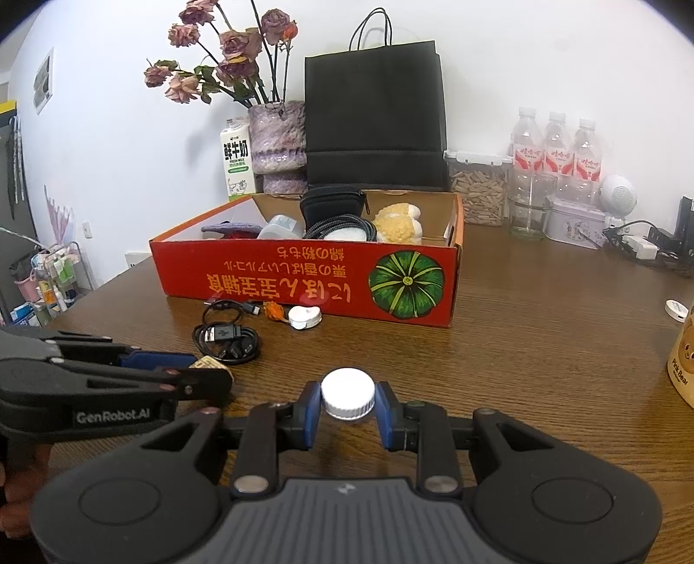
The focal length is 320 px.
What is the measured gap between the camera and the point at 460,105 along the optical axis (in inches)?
19.97

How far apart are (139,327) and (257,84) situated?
0.515m

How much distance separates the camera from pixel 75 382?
88 mm

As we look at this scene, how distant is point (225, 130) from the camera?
1.996ft

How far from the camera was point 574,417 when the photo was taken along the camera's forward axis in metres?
0.164

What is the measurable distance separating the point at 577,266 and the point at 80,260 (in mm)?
2043

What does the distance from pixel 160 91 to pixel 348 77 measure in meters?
0.697

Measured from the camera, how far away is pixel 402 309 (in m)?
0.262

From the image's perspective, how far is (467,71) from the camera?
1.520 ft

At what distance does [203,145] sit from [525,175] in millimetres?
810

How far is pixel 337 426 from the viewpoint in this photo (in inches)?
7.23

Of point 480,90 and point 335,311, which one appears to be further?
point 480,90

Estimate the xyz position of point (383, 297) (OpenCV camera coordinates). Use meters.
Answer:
(0.029, -0.013, 0.262)

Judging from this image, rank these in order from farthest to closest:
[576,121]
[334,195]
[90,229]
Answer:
[90,229] → [576,121] → [334,195]

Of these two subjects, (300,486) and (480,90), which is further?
(480,90)

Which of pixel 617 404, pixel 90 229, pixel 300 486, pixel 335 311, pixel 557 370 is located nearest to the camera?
pixel 300 486

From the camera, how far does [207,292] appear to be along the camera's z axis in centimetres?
32.4

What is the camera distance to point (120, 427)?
98 millimetres

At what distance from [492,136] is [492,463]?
25.25 inches

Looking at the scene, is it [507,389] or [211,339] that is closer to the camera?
[507,389]

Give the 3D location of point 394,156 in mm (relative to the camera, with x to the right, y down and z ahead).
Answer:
(81, -272, 509)

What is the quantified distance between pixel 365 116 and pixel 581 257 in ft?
1.399

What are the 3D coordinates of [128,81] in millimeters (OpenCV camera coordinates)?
(-775, -818, 710)
